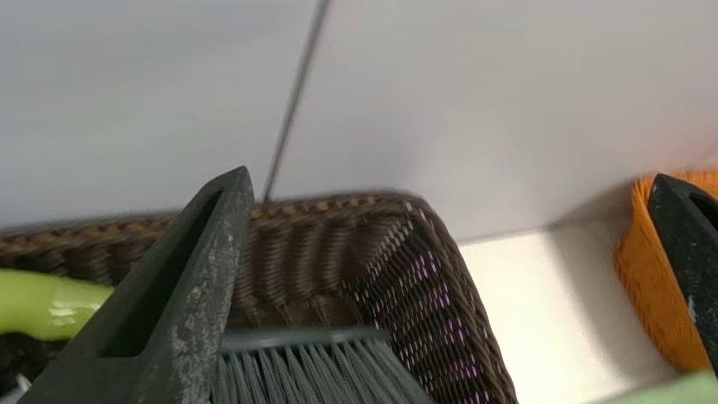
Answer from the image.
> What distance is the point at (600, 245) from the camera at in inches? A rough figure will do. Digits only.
21
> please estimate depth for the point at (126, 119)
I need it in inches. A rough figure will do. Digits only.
10
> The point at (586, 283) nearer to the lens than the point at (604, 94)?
No
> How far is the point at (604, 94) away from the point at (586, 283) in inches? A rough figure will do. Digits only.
9
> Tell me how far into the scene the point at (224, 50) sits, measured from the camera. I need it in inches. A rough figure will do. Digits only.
9
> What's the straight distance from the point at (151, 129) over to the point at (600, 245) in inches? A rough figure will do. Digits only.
17
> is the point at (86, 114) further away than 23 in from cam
No
